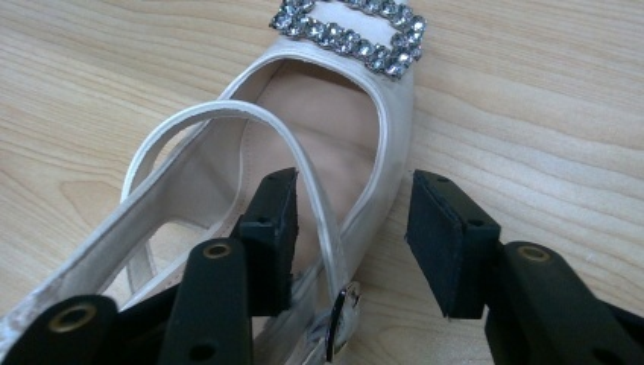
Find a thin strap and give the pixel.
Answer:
(303, 152)

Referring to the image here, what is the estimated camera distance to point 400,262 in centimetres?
14.2

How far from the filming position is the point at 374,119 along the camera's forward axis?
0.158 metres

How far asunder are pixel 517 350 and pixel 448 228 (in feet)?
0.088

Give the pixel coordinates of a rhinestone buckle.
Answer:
(350, 31)

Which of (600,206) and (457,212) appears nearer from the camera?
(457,212)

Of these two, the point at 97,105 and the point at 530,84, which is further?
the point at 97,105

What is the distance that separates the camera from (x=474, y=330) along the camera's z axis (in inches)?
5.19

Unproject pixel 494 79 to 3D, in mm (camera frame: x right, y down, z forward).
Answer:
(83, -49, 158)

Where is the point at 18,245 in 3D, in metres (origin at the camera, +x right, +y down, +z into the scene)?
(-0.152, 0.032, 0.165)

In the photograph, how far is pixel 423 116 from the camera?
0.516ft

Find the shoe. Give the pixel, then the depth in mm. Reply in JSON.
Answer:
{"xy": [334, 143], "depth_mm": 159}

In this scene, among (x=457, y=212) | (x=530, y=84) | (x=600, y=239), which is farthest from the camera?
(x=530, y=84)

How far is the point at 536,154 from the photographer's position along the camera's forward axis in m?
0.147

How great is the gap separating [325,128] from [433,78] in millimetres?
59

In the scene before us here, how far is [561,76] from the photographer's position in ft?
0.507

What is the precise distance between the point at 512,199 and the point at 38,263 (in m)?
0.225

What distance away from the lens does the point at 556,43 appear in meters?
0.159

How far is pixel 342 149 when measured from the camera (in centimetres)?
15.7
